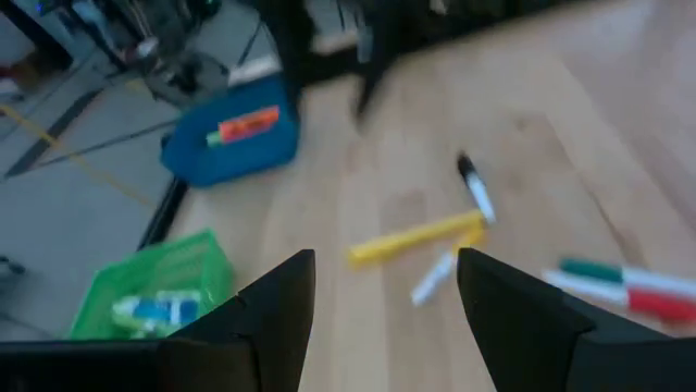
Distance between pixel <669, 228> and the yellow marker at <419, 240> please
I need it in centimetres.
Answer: ~18.9 centimetres
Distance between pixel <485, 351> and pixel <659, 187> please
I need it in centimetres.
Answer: ~29.6 centimetres
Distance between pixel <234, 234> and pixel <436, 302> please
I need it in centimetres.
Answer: ~25.8 centimetres
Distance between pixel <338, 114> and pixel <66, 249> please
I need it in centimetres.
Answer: ~242.2 centimetres
